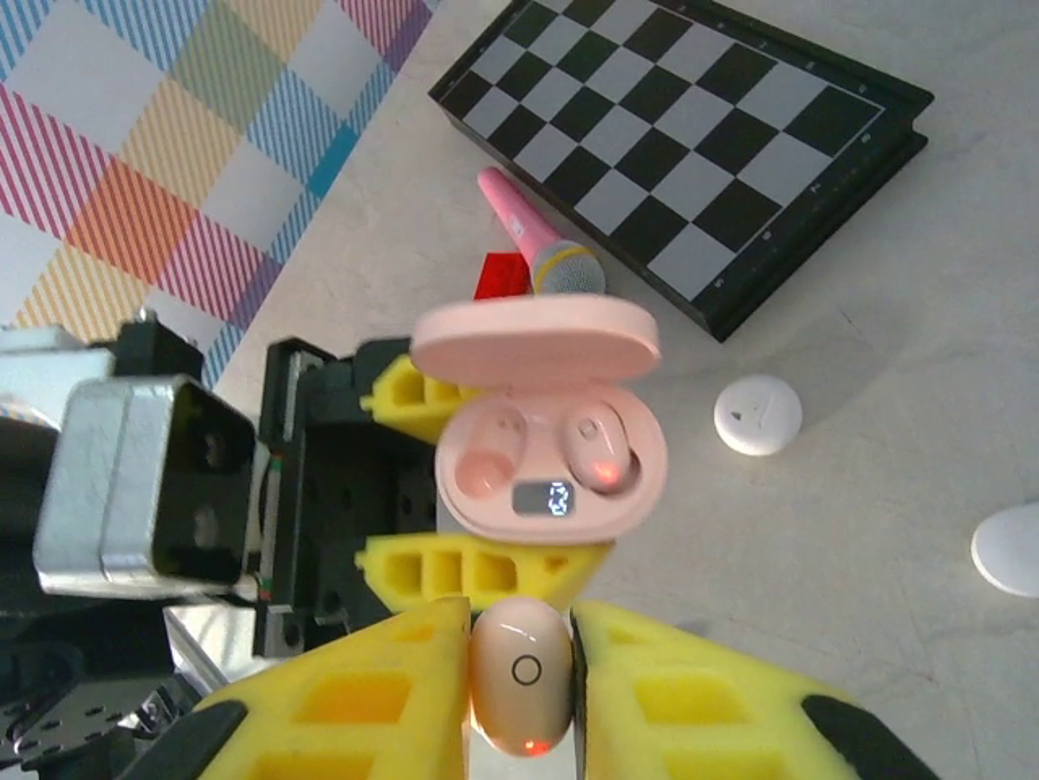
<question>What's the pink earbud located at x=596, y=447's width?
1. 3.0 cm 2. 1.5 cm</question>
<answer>2.</answer>
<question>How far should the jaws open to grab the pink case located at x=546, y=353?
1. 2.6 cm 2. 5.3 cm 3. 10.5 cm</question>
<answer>2.</answer>
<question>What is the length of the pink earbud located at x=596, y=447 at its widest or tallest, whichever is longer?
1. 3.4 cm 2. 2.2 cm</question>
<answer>2.</answer>
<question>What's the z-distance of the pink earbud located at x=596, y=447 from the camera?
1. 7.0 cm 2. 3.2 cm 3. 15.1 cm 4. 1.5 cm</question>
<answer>3.</answer>
